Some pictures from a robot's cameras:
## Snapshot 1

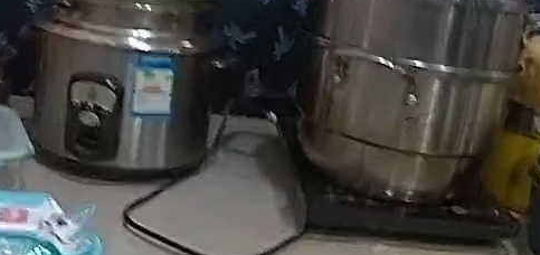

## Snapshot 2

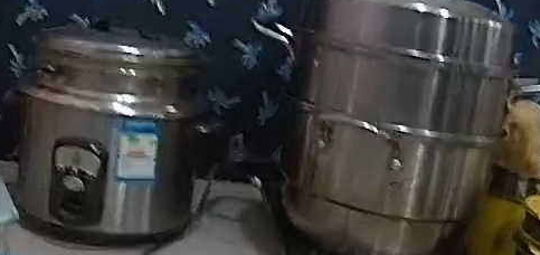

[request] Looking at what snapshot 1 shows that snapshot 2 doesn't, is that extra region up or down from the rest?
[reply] down
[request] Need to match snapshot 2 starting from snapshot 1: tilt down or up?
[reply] up
